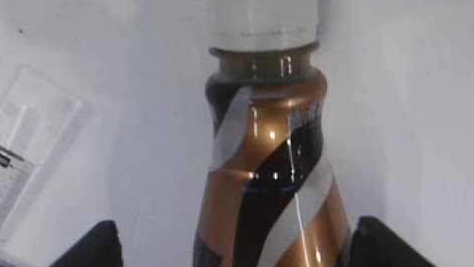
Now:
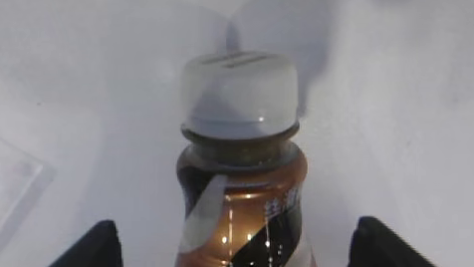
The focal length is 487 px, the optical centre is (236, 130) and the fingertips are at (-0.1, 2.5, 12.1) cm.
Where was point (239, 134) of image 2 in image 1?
[263, 46]
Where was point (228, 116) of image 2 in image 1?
[252, 28]
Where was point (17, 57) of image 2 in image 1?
out of view
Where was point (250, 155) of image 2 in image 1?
[273, 68]
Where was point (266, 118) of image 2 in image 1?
[288, 30]
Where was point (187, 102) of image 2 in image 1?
[214, 21]
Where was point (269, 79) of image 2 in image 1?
out of view
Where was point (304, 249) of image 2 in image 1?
[325, 166]
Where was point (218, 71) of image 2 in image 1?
out of view
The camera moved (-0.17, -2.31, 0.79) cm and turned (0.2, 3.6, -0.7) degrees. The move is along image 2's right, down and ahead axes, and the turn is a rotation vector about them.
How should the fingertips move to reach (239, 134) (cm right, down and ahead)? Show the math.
Match in image 1: (263, 46)
Lens distortion: small
Corrected for the turn = (263, 46) rotated by (-0.2, -3.6, 0.7) degrees = (233, 48)
Disparity in y = 48 - 134 = -86 px
Pixels from centre = 48 - 130 = -82 px
Depth = (focal length * move down - pixels from centre * move ahead) / disparity = (487 * (-2.31) - (-82) * 0.79) / (-86) = (-1124.97 - (-64.78)) / (-86) = -1060.19 / (-86) = 12.3 cm
Right of the camera = (x - centre x) * depth / focal length = (239 - 236) * 12.3 / 487 = 0.1 cm
Down from the camera = (y - centre y) * depth / focal length = (134 - 130) * 12.3 / 487 = 0.1 cm
Offset = (right, down, depth) - fingertips = (0.1, 0.1, 12.3) - (-0.1, 2.5, 12.1) = (0.2, -2.4, 0.2) cm
Between the fingers? no
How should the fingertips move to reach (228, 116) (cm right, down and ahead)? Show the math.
Match in image 1: (252, 28)
Lens distortion: small
Corrected for the turn = (252, 28) rotated by (-0.2, -3.6, 0.7) degrees = (223, 30)
Disparity in y = 30 - 116 = -86 px
Pixels from centre = 30 - 130 = -100 px
Depth = (focal length * move down - pixels from centre * move ahead) / disparity = (487 * (-2.31) - (-100) * 0.79) / (-86) = (-1124.97 - (-79)) / (-86) = -1045.97 / (-86) = 12.2 cm
Right of the camera = (x - centre x) * depth / focal length = (228 - 236) * 12.2 / 487 = -0.2 cm
Down from the camera = (y - centre y) * depth / focal length = (116 - 130) * 12.2 / 487 = -0.4 cm
Offset = (right, down, depth) - fingertips = (-0.2, -0.4, 12.2) - (-0.1, 2.5, 12.1) = (-0.1, -2.9, 0.1) cm
Between the fingers? no
